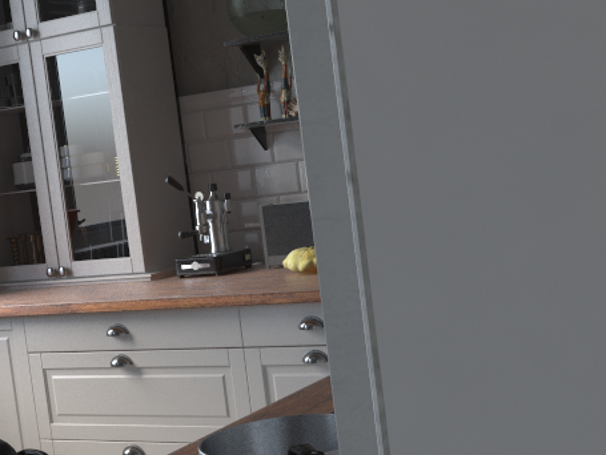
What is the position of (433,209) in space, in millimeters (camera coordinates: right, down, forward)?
(49, -7, 446)

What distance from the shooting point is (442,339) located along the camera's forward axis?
1.48 ft

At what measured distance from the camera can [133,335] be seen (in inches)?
148

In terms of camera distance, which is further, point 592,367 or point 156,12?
point 156,12

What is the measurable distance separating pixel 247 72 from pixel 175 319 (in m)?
1.17

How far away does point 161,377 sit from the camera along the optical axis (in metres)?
3.72

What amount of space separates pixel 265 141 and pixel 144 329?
976mm

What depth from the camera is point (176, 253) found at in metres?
4.43

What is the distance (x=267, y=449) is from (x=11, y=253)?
3.52 metres

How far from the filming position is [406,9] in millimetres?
442

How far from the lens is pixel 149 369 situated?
3746 millimetres

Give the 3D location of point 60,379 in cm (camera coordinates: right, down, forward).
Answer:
(-82, 51, 392)

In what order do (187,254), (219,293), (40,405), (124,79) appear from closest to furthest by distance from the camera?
(219,293)
(40,405)
(124,79)
(187,254)

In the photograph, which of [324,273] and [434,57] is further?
[324,273]

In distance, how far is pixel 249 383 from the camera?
11.7 ft

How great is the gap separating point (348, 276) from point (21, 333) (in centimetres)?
361

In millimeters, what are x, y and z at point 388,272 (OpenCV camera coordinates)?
(33, 17, 458)

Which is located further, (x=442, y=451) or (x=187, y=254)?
(x=187, y=254)

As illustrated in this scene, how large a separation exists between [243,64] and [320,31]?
13.0 ft

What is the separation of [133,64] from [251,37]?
18.1 inches

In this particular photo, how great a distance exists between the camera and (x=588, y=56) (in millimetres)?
413

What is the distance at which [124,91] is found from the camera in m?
4.22

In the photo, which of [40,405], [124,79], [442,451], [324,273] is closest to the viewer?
[442,451]
